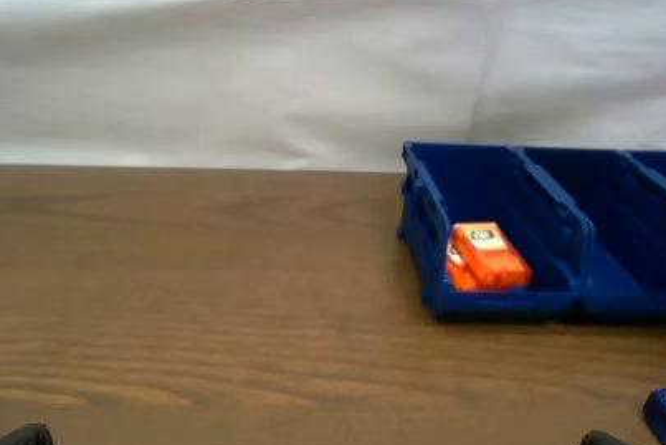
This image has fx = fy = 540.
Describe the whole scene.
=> A brown wood-grain table stands in front of a white, slightly wrinkled backdrop. On the right are blue plastic bins, and the leftmost one holds small orange packages. Dark tips show at the bottom edge, and part of a small blue object is at the lower right.
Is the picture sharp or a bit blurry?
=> A bit blurry
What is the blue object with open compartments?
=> A row of plastic storage bins
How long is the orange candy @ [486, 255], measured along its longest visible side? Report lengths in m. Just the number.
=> 0.060
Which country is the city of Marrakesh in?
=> Marrakesh is in Morocco.
